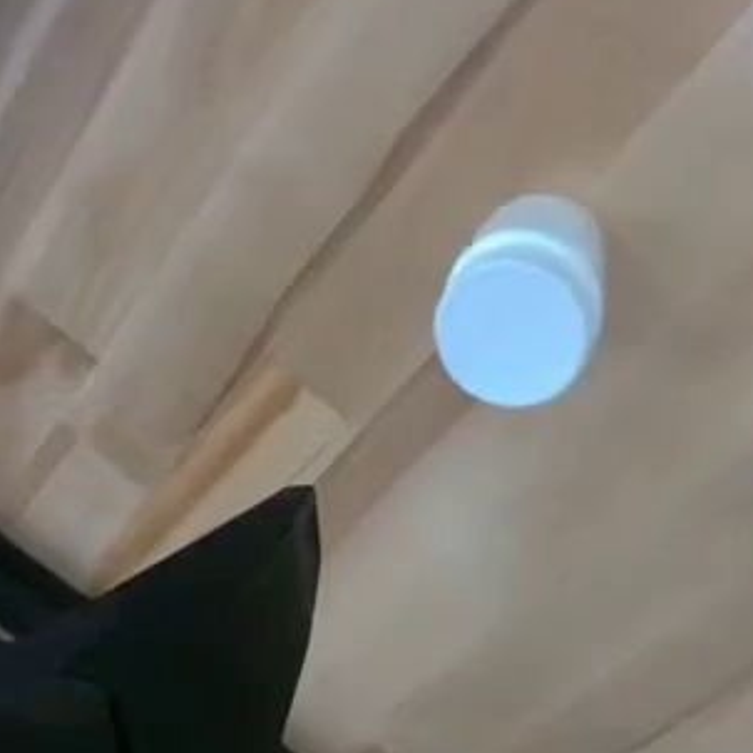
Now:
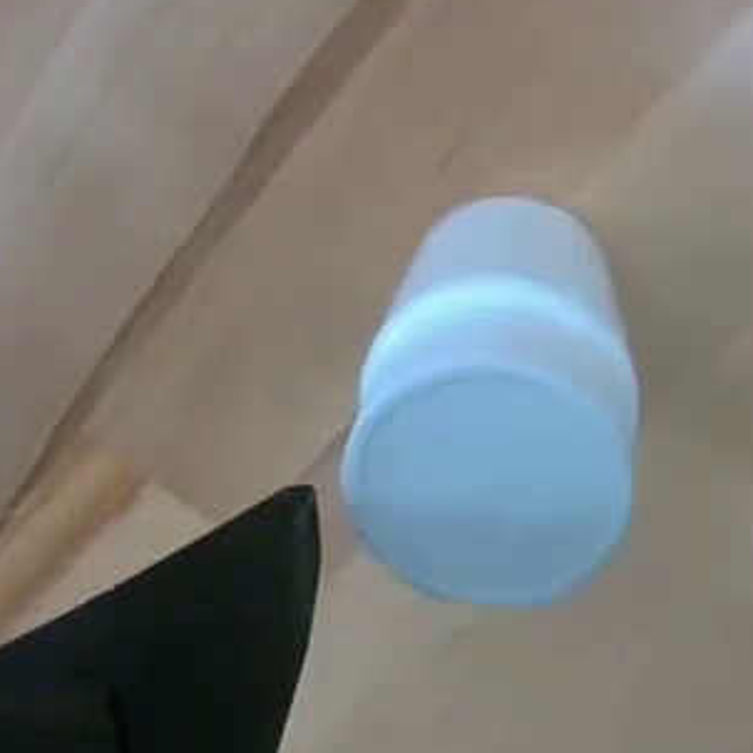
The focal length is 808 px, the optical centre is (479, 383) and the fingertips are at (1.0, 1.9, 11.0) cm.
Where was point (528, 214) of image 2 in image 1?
[554, 207]
